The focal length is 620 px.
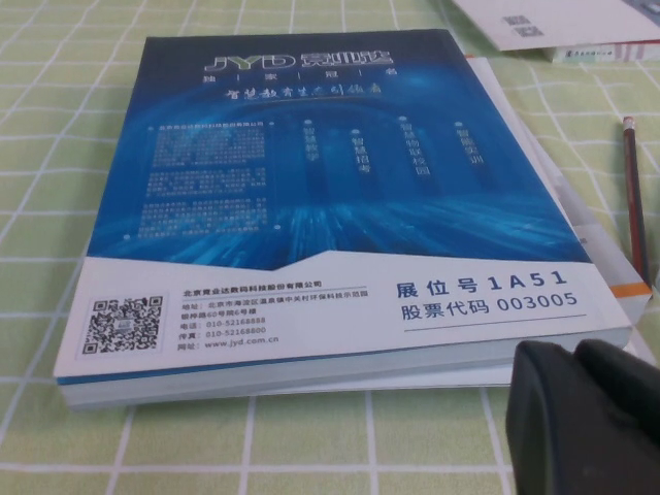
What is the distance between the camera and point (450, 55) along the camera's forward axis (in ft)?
1.360

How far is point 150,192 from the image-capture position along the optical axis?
30.1cm

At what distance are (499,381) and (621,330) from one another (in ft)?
0.161

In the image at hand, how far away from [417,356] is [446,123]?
16.1 cm

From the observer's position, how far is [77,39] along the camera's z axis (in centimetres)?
54.2

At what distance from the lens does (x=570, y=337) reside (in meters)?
0.236

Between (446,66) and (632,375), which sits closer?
(632,375)

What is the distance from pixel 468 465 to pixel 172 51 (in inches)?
12.59

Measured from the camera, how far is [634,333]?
0.937ft

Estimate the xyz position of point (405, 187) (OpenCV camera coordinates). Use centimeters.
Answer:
(4.0, -3.4, 30.4)

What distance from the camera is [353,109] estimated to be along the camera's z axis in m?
0.361

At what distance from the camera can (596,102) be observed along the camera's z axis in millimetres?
457

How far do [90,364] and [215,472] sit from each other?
0.061m

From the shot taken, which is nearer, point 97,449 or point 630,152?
point 97,449

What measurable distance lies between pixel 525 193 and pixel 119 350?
0.195 meters

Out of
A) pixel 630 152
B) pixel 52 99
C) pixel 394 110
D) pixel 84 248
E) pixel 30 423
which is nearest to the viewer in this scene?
pixel 30 423

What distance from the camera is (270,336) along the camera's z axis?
0.780 feet

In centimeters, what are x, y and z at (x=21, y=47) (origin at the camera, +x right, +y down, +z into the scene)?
(-25.5, -17.6, 53.0)

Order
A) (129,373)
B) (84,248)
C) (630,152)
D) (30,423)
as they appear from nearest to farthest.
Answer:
(129,373), (30,423), (84,248), (630,152)

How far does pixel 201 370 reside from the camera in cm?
22.9

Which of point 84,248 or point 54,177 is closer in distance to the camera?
point 84,248

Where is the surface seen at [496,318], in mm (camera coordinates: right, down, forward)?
(67, 24, 242)

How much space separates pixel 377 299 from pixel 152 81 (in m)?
0.223
